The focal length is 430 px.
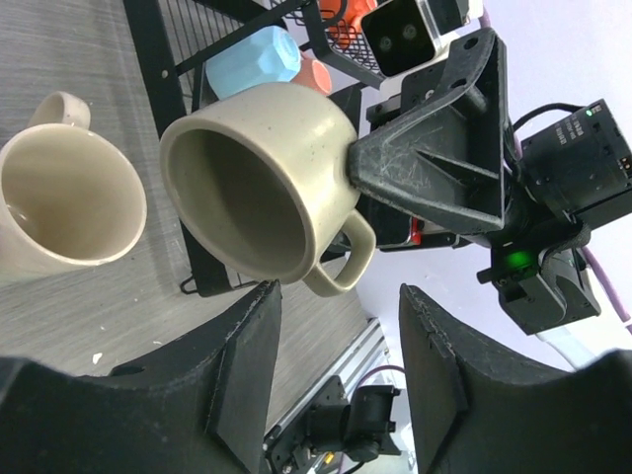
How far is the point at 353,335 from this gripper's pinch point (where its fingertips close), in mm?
673

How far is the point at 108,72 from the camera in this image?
486 millimetres

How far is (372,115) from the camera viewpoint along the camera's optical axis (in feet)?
0.87

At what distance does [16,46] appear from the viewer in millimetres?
410

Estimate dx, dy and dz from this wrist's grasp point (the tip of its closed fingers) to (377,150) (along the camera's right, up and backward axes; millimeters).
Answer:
(14, 49, 0)

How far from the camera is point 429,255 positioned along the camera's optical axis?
2.616ft

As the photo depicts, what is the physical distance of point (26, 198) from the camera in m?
0.35

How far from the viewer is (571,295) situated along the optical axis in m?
0.29

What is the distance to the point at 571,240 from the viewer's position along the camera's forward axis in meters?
0.26

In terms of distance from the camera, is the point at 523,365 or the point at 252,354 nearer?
the point at 523,365

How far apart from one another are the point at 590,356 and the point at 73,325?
1.470 feet

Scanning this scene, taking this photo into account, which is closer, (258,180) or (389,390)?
(258,180)

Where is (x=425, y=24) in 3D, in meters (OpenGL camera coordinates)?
(0.064, 0.124, -0.244)

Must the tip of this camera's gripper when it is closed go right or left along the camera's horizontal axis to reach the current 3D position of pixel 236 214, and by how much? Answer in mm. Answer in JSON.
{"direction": "left", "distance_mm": 39}

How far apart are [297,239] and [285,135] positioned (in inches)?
1.75

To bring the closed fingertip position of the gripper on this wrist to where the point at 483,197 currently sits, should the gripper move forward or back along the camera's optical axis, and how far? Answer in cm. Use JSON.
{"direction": "forward", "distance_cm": 3.4}

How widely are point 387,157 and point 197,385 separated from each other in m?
0.11

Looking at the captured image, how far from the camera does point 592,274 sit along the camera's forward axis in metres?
0.32

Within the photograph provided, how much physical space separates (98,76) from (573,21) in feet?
2.12

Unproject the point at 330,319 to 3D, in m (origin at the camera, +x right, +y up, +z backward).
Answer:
(0.027, -0.144, -0.746)

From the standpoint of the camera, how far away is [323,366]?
0.69 m

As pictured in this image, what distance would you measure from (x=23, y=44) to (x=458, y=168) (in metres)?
0.44

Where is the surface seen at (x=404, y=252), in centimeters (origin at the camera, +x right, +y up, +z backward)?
(17.3, -3.0, -82.0)

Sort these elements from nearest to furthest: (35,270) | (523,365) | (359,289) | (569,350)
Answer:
(523,365)
(35,270)
(569,350)
(359,289)

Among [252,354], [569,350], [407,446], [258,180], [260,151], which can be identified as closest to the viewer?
[252,354]

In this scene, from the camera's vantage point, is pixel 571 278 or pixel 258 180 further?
pixel 571 278
